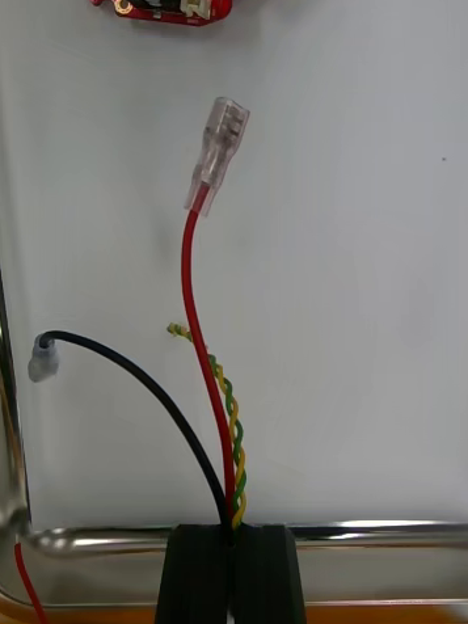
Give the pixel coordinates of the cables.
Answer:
(190, 302)

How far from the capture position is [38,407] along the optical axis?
215 millimetres

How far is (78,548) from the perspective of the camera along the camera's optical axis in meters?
0.227

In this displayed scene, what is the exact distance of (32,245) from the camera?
0.197 meters

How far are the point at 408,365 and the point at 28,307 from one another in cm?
15.2

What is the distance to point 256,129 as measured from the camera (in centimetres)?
18.3

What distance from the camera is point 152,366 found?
20.9 cm

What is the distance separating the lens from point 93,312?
0.667 ft

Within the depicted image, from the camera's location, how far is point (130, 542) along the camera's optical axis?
228mm

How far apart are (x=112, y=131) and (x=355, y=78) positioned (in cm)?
8.9

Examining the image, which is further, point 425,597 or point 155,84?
point 425,597

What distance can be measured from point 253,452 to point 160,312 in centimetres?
7.1

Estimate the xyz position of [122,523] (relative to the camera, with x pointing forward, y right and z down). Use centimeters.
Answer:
(23.0, -4.9, 9.3)

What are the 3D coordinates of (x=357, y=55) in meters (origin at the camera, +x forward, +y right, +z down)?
(0.176, 0.043, -0.089)

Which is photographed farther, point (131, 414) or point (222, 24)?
point (131, 414)

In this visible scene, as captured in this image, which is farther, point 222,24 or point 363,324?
point 363,324

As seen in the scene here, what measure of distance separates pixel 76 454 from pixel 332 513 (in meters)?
0.112

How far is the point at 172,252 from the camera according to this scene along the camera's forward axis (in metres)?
0.196
